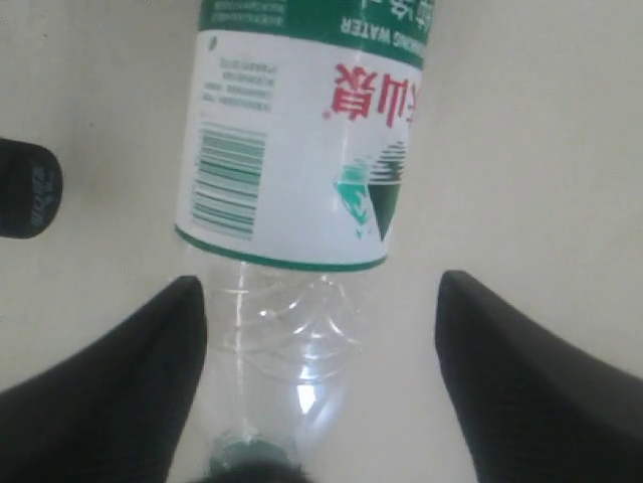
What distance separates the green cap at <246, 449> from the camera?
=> approx. 20.3 centimetres
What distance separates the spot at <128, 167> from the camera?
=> approx. 19.2 centimetres
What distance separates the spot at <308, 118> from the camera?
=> approx. 12.1 centimetres
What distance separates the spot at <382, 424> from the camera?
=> approx. 19.6 centimetres
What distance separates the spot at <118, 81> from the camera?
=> approx. 18.8 centimetres
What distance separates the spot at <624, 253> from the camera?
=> approx. 17.9 centimetres
